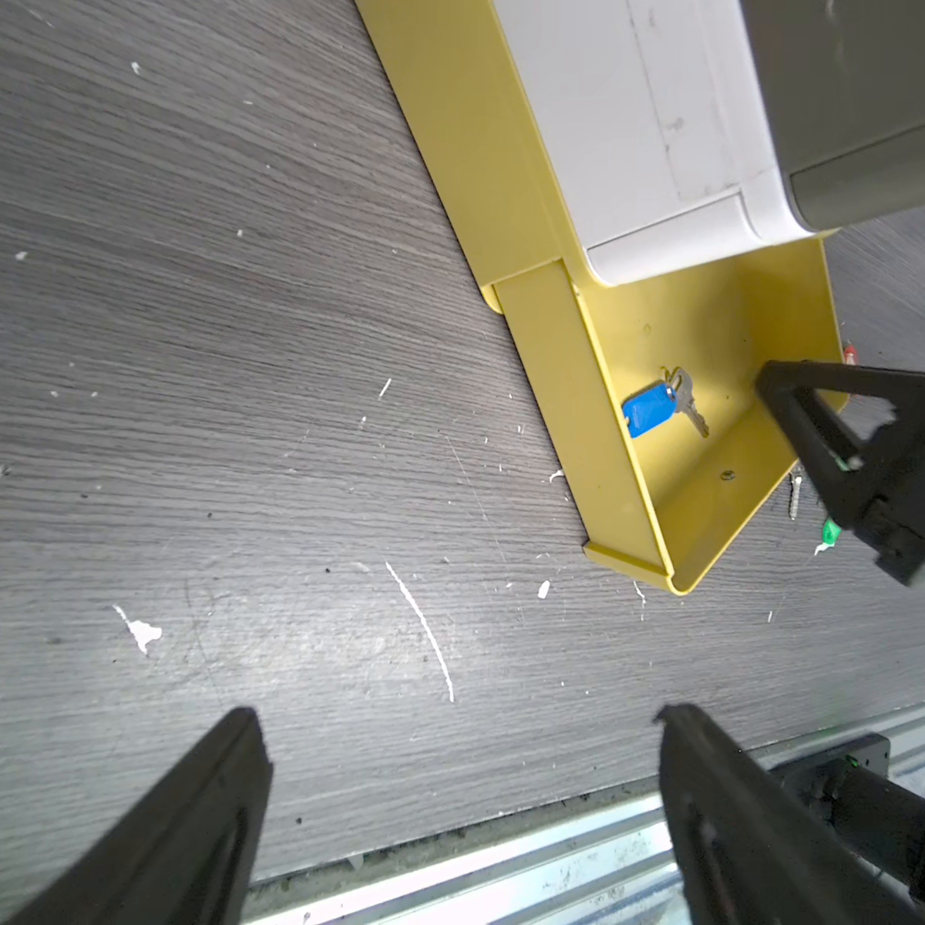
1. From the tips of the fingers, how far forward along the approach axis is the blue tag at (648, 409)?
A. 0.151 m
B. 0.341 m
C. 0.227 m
C
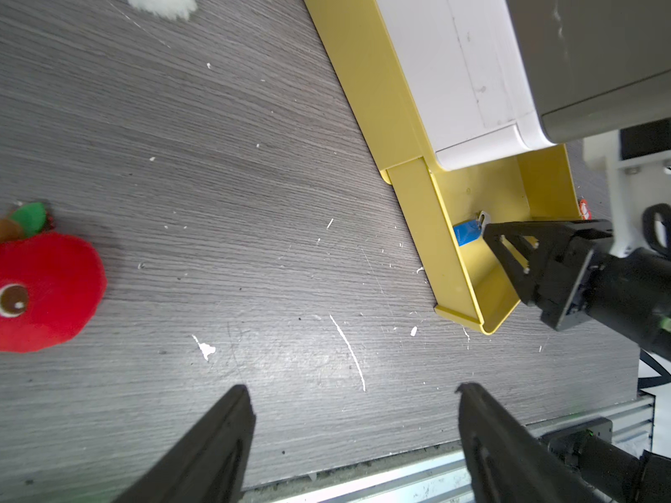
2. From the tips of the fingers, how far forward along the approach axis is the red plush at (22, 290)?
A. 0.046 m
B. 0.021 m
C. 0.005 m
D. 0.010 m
A
